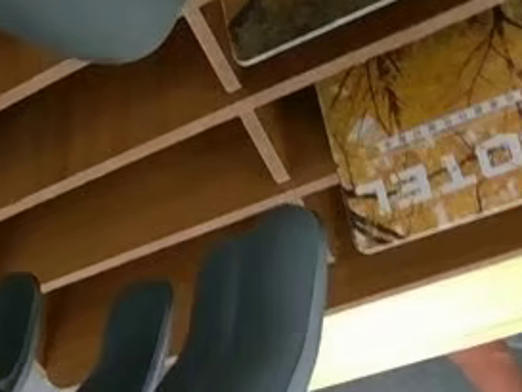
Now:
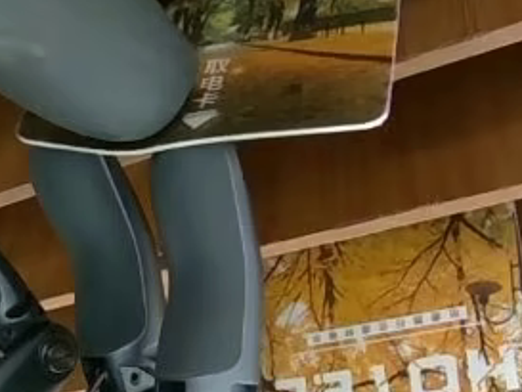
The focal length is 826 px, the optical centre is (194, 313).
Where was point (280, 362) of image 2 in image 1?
[356, 171]
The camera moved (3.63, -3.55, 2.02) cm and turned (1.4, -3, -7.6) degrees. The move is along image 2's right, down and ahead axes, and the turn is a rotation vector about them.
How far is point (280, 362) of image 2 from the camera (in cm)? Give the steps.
In image 1: (356, 171)
Lens distortion: small
Corrected for the turn = (356, 171) rotated by (-1.4, 3, 7.6) degrees = (417, 216)
Disparity in y = 216 - 362 = -146 px
Pixels from centre = 216 - 313 = -97 px
Depth = (focal length * move down - pixels from centre * move ahead) / disparity = (826 * (-3.55) - (-97) * 2.02) / (-146) = (-2932.3 - (-195.94)) / (-146) = -2736.36 / (-146) = 18.7 cm
